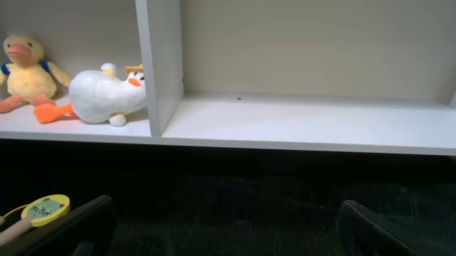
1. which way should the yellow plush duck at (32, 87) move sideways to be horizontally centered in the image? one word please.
right
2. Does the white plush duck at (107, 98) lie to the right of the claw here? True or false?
false
